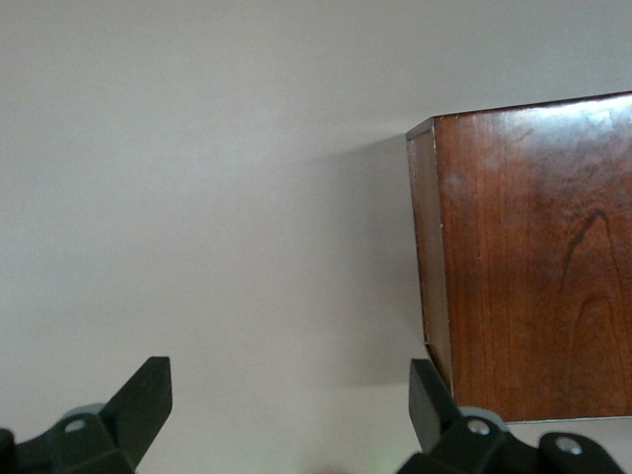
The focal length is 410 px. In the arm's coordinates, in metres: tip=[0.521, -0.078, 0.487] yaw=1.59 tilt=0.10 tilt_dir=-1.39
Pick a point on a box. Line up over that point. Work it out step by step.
Box: at (543, 254)
Where the gripper would land: (340, 233)
Offset right in the picture ~ 0.219 m
Offset up in the picture ~ 0.002 m
Picture right, in the arm's axes = (cos(yaw), sin(yaw)) = (cos(1.59), sin(1.59)) = (-0.019, 1.000)
Picture up, in the arm's axes = (-sin(yaw), cos(yaw)) = (-1.000, -0.019)
Move = offset right * picture right + offset up * picture up = 0.219 * (-0.019, 1.000) + 0.002 * (-1.000, -0.019) = (-0.006, 0.219) m
New position = tip + move = (0.521, -0.078) + (-0.006, 0.219) = (0.515, 0.141) m
Length of the move = sqrt((-0.006)**2 + 0.219**2) = 0.219 m
Lined up before the move (within 0.02 m)? 0.219 >= 0.02, so no
